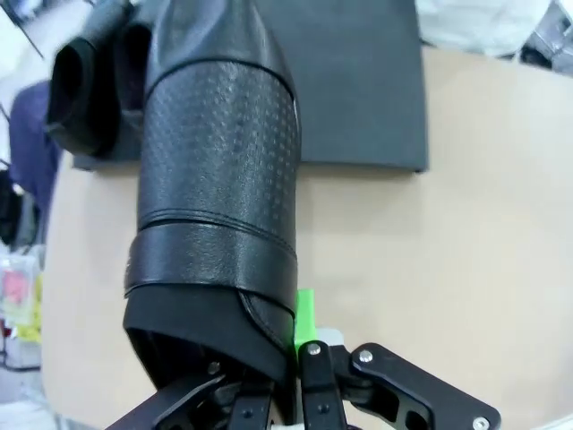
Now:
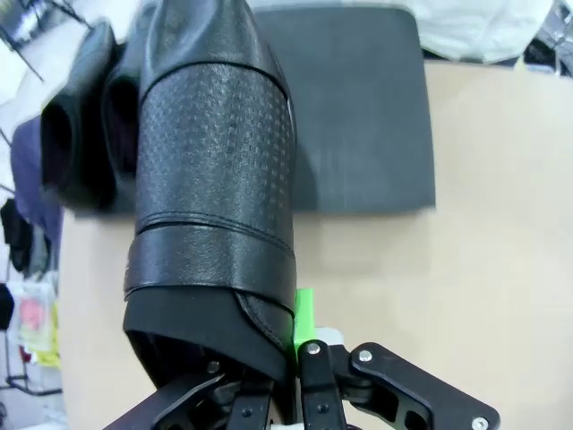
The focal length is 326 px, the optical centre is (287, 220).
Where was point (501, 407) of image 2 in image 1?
[492, 383]
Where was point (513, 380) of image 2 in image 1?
[504, 356]
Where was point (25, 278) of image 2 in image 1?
[11, 251]
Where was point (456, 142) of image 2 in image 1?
[451, 120]
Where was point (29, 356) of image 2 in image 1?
[9, 330]
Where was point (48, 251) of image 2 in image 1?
[37, 222]
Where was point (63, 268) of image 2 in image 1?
[53, 221]
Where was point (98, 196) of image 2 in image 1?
[100, 140]
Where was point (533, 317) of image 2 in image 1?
[523, 293]
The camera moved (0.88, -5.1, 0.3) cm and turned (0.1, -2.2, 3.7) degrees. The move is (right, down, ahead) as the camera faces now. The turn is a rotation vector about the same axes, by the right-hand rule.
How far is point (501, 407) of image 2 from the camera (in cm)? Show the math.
Same point in image 1: (492, 383)
Lens distortion: too large to triangulate
Depth ≈ 30.8 cm
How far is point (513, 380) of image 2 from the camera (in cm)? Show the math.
Same point in image 1: (504, 356)
Lens distortion: too large to triangulate
Depth ≈ 31.5 cm
